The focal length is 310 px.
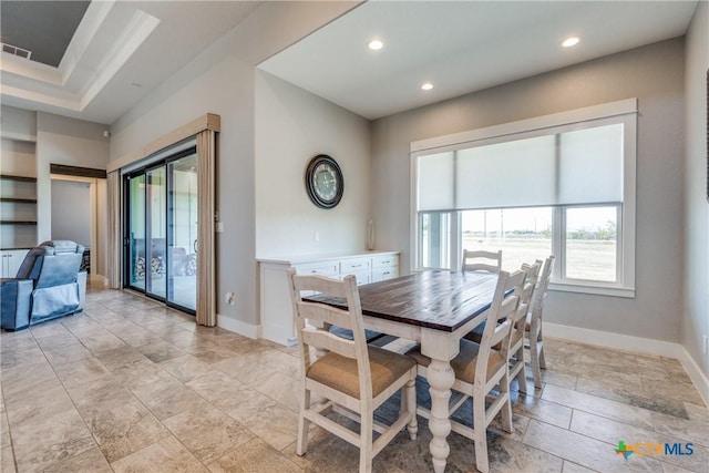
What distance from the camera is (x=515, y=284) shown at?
1.53 meters

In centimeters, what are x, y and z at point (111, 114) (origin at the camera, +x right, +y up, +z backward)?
(-466, 234, -595)

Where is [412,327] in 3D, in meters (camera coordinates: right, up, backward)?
(0.27, -0.43, -1.46)

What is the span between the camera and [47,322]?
12.5 ft

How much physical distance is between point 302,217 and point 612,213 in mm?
3282

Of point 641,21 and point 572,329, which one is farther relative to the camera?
point 572,329

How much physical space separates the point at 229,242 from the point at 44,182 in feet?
16.4

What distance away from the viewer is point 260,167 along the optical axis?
10.9 ft

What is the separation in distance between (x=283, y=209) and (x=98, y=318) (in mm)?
2909

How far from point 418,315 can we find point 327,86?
124 inches

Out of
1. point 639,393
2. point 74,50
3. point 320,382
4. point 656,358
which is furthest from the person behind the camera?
point 74,50

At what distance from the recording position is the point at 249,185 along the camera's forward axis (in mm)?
3332

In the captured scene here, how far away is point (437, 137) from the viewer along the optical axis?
415 centimetres

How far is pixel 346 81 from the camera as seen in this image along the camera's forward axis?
357cm

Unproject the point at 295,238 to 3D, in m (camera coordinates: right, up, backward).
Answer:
(-0.71, -0.03, -3.71)

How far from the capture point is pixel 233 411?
77.9 inches

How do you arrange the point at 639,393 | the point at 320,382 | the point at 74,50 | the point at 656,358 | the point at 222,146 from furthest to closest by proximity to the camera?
the point at 74,50
the point at 222,146
the point at 656,358
the point at 639,393
the point at 320,382

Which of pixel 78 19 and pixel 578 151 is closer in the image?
pixel 578 151

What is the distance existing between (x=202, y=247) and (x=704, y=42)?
4835mm

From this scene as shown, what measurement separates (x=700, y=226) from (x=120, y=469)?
3.92 metres

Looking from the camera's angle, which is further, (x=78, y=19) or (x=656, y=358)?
(x=78, y=19)

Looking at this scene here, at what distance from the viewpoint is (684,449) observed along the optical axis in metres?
1.63

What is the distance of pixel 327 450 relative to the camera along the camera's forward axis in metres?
1.62
